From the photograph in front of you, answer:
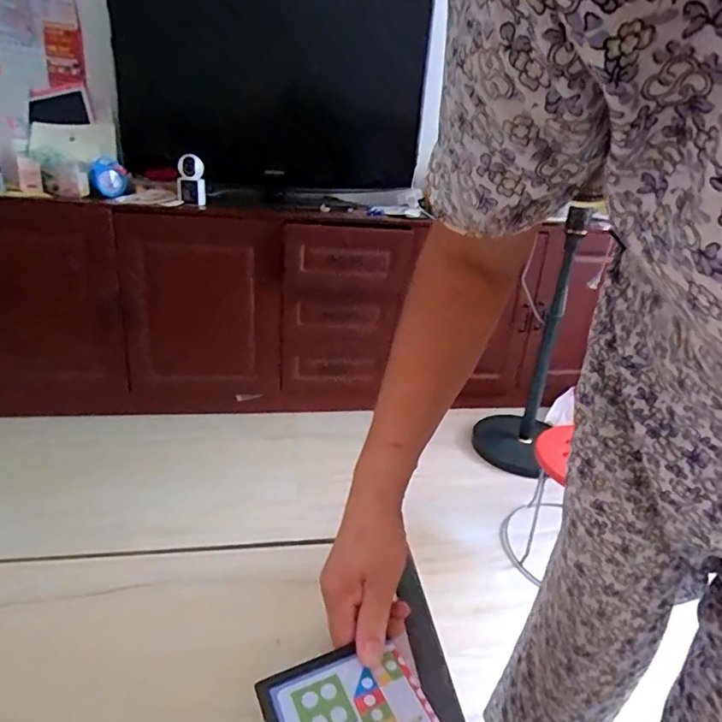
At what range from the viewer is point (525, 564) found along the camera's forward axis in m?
1.25

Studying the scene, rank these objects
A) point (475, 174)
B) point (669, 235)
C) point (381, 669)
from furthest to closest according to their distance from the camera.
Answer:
point (381, 669)
point (475, 174)
point (669, 235)

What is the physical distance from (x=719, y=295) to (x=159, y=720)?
1.371ft

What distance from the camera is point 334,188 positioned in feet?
6.46

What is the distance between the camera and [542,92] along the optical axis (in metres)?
0.20

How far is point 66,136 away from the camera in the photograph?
160.3cm

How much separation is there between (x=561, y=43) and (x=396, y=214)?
1.62 m

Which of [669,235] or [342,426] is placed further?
[342,426]

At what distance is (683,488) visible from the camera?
1.298 ft

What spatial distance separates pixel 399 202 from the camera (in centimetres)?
178.7

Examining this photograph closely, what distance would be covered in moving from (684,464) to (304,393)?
1545mm

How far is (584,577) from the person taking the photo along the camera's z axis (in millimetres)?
498

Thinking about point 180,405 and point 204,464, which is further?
point 180,405

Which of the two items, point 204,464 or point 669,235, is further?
point 204,464

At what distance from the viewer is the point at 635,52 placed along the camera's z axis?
0.17 meters

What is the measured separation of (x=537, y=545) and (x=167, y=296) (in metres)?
1.37

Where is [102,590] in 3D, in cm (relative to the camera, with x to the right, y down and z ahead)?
(-22.4, 19.9, 43.8)

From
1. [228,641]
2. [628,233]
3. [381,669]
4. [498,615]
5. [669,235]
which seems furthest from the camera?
[498,615]

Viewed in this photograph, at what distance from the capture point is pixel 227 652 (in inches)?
15.48

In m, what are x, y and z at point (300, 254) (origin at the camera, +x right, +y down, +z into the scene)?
(-0.187, -0.329, 1.566)

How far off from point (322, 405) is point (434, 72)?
119.9 cm

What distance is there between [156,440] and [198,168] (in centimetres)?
90.2

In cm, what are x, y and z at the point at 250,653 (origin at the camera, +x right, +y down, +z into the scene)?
(-8.6, 22.7, 39.3)
